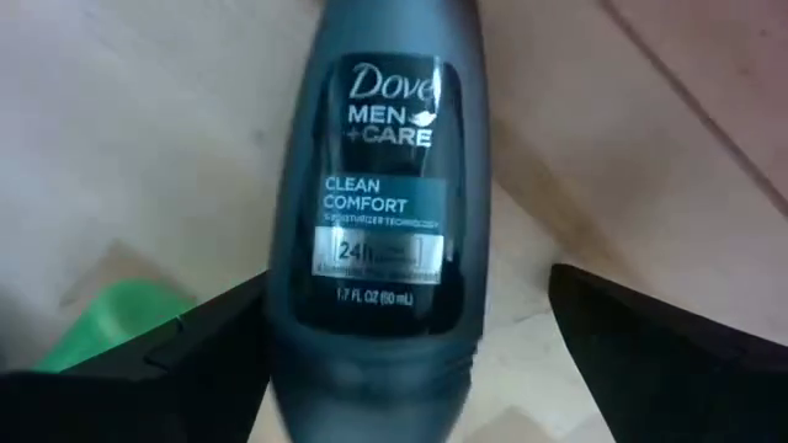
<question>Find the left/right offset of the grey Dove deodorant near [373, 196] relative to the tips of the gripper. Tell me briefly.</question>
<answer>Should be 1.4 centimeters to the left.</answer>
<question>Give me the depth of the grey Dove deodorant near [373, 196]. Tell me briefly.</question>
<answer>The depth is 7.7 centimeters.</answer>
